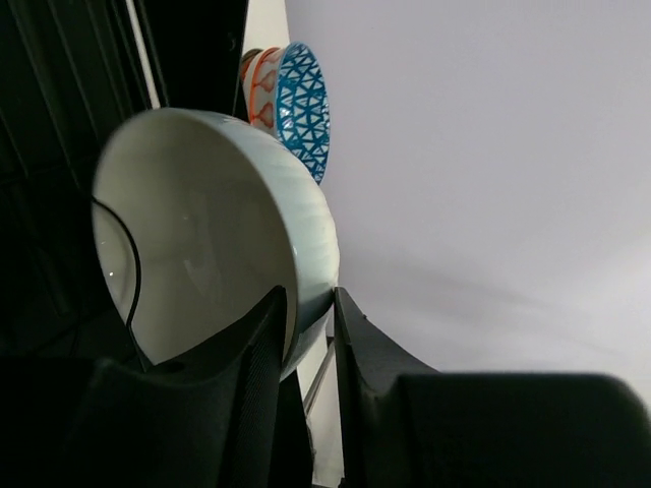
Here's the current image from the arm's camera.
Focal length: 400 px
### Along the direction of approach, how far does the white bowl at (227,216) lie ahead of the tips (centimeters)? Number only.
4.7

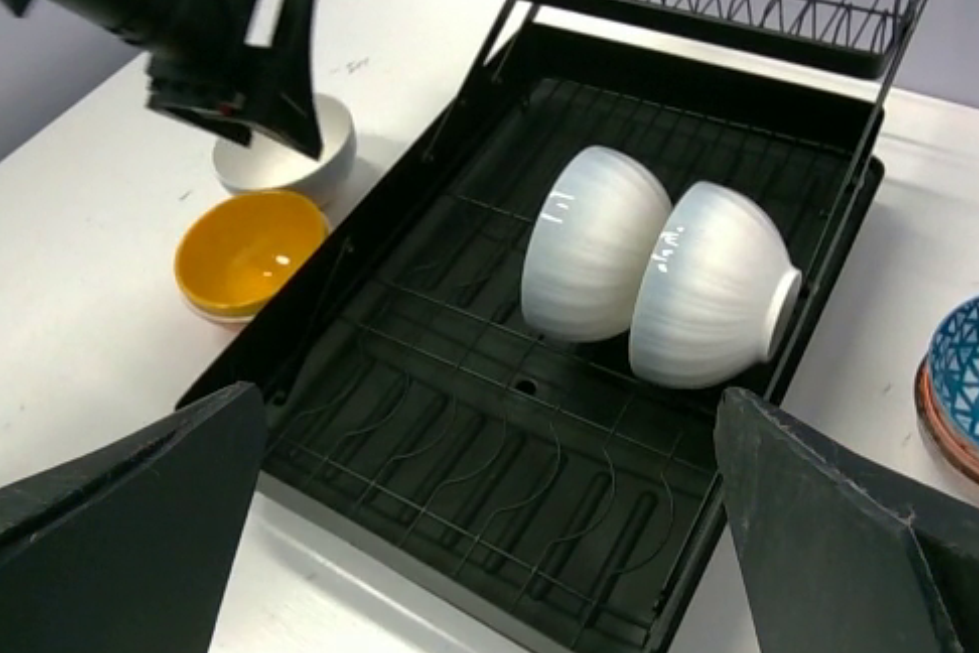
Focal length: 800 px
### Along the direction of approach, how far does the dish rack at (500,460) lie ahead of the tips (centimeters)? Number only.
15.9

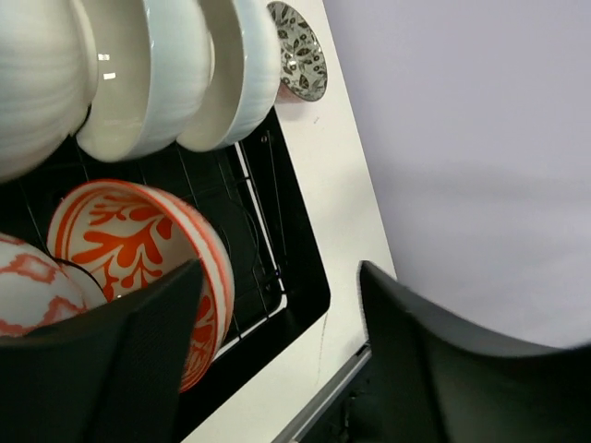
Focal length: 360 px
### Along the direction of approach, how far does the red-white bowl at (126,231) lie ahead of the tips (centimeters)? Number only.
4.6

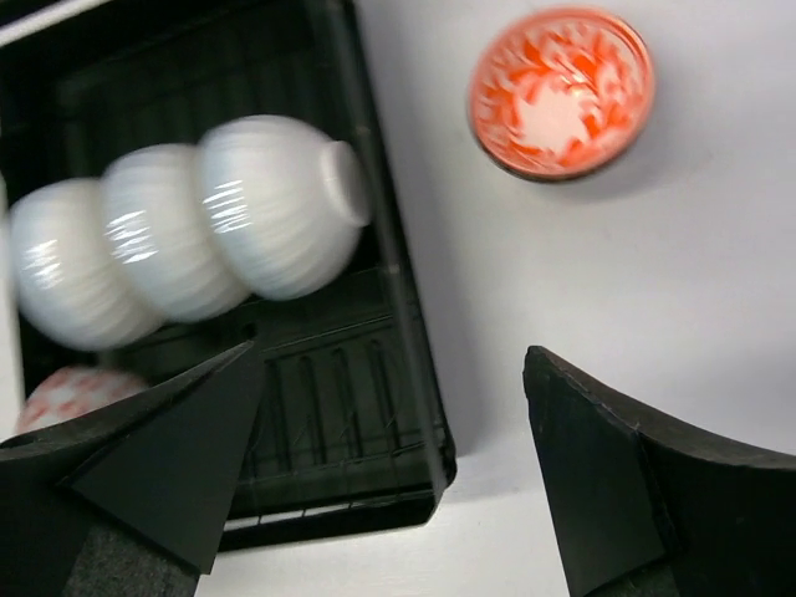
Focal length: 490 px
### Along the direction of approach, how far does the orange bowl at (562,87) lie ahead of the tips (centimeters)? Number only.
26.8

